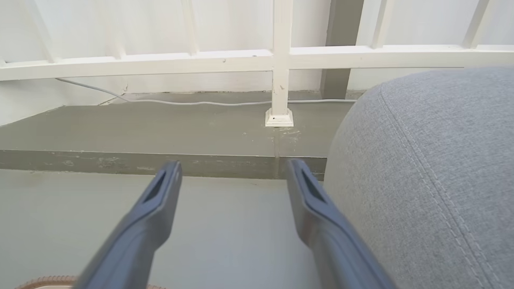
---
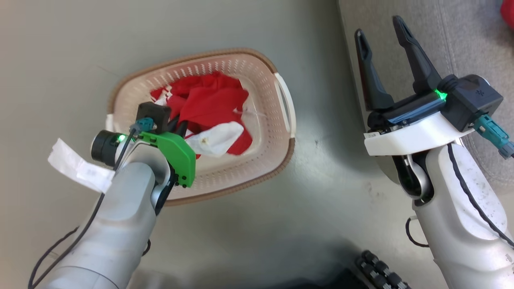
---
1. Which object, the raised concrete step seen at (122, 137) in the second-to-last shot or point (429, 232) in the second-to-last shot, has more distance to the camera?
The raised concrete step seen at (122, 137) in the second-to-last shot
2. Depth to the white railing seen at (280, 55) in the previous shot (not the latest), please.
~59.1 centimeters
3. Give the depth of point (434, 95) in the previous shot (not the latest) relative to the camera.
~27.4 centimeters
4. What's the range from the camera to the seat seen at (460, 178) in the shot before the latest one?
~19.8 centimeters
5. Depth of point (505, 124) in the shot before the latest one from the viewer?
~22.1 centimeters
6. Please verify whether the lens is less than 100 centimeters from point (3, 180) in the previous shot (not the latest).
Yes
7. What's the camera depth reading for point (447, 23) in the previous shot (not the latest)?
~74.2 centimeters
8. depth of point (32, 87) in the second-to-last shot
~74.1 centimeters
